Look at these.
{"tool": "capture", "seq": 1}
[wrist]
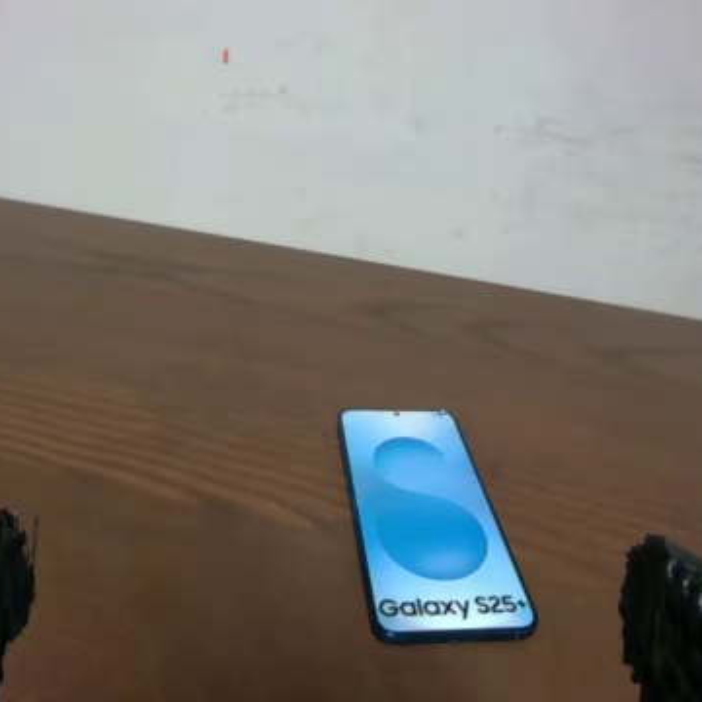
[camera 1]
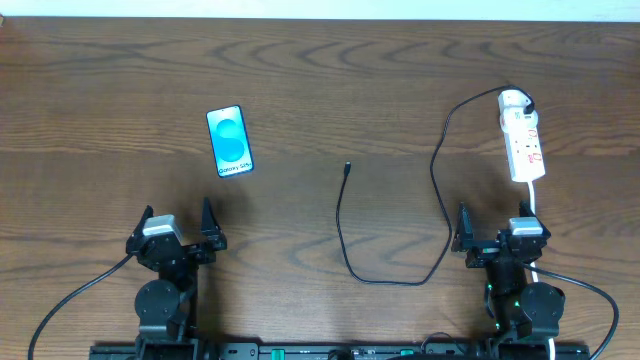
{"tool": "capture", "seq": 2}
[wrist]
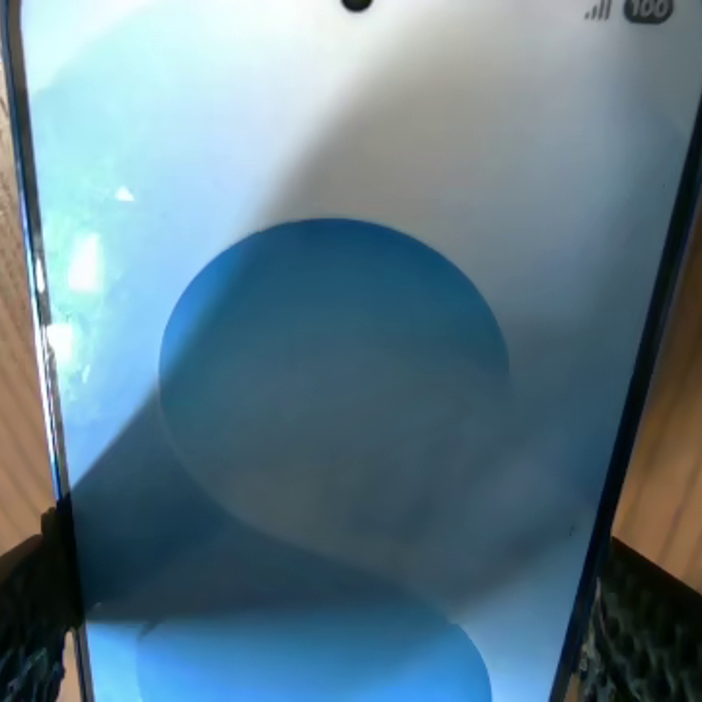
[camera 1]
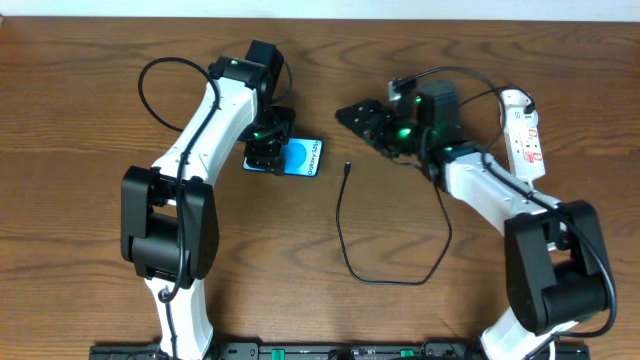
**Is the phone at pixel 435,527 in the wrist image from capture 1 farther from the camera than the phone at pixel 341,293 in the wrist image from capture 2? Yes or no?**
yes

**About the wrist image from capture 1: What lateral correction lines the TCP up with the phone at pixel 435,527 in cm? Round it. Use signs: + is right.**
+6

